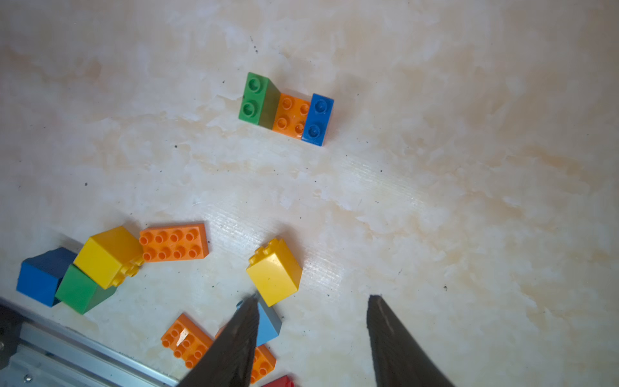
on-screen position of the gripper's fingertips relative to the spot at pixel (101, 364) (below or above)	above
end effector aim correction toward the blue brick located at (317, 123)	0.003 meters right and 0.057 meters up
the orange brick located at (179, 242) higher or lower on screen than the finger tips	higher
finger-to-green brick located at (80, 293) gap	0.252 meters
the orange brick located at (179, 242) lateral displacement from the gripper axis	0.133 meters left
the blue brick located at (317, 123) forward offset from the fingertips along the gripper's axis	0.095 meters
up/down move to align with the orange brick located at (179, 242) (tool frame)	0.056 meters down
